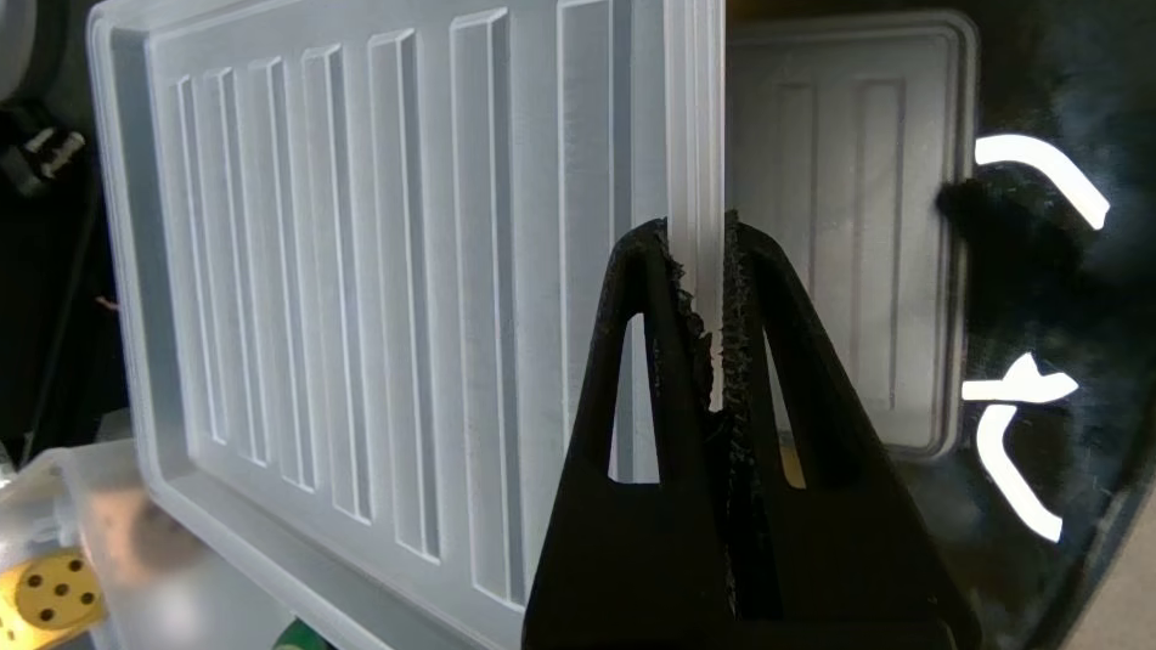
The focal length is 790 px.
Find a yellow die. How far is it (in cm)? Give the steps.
Pixel: (40, 603)
Edge pixels: (24, 562), (57, 645)
Size in pixels = sqrt((57 - 24)^2 + (645 - 562)^2) = 89 px
True size: about 5.5 cm
Distance from the camera = focal length * true size / size in pixels = 790 * 5.5 / 89 = 48.8 cm
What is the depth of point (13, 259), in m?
0.429
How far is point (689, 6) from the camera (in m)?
0.118
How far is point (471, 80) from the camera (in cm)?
17.3
